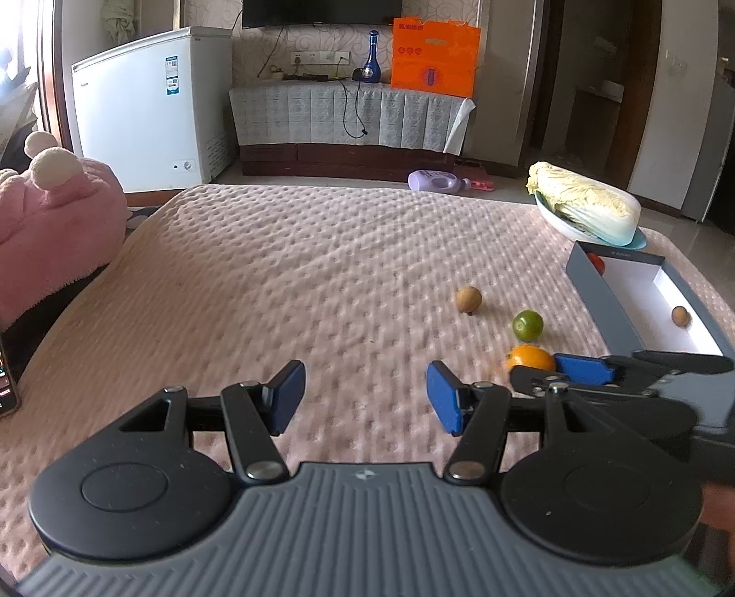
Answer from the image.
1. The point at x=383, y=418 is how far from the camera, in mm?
The camera sees the point at x=383, y=418 at a depth of 216 mm.
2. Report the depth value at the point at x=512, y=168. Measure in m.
The point at x=512, y=168 has a depth from the camera of 2.022 m.
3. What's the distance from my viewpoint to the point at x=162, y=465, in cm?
The point at x=162, y=465 appears at a camera distance of 5.5 cm.
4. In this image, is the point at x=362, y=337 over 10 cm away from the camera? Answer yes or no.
yes
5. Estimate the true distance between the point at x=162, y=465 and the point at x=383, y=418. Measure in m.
The real-world distance between the point at x=162, y=465 and the point at x=383, y=418 is approximately 0.177 m.
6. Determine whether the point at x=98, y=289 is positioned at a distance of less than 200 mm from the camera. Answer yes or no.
no
